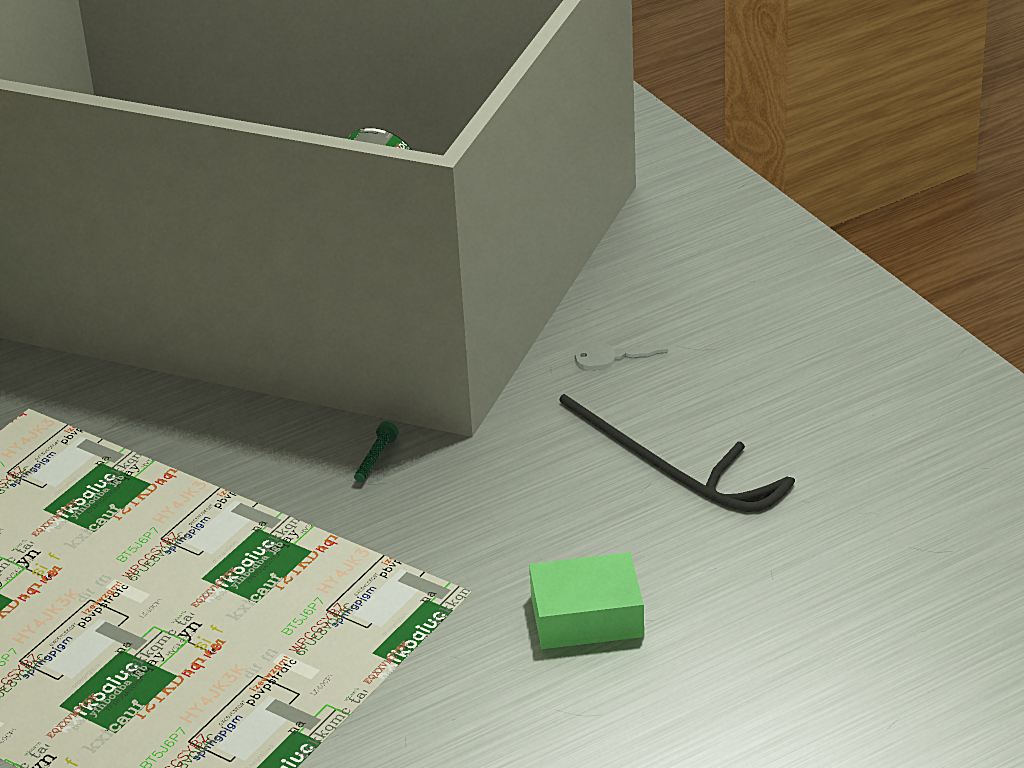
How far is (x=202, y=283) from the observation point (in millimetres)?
1408

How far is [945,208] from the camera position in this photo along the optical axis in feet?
10.258

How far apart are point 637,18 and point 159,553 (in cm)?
230.5

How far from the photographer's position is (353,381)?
4.618ft

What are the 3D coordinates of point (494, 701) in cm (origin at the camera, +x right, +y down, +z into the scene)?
(-0.8, 15.0, 123.5)

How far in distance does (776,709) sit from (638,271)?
370 mm

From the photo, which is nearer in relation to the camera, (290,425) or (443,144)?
(290,425)

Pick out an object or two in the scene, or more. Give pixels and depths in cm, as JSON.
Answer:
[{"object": "block", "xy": [586, 600], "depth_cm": 125.7}]

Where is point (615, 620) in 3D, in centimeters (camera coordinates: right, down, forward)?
(5.0, 11.4, 125.7)

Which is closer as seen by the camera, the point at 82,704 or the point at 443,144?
the point at 82,704

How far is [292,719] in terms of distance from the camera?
123.1cm

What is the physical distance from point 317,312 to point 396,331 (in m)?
0.046

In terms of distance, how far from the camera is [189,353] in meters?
1.443

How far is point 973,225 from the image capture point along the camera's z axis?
3094 mm

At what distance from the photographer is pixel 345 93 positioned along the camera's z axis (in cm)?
162.0

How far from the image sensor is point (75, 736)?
1229 millimetres

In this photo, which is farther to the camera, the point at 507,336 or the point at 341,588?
the point at 507,336

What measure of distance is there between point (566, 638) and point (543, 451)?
15.3 centimetres
